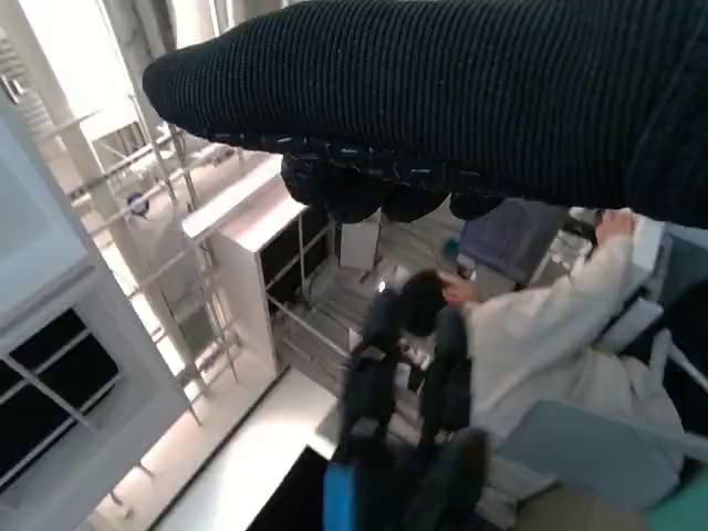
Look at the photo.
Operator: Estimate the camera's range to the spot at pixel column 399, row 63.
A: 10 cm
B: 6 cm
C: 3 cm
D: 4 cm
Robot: B
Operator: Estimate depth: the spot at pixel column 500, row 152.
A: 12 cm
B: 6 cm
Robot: B
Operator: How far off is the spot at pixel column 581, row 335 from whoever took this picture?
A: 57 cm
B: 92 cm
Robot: B
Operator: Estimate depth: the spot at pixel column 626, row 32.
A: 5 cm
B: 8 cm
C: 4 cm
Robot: A
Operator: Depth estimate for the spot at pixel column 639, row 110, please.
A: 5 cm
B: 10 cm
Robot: A
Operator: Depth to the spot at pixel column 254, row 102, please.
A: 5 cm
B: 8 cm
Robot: B
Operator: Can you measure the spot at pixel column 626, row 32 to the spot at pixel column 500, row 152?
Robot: 2 cm.
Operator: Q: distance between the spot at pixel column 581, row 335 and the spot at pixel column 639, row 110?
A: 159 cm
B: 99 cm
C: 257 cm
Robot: B
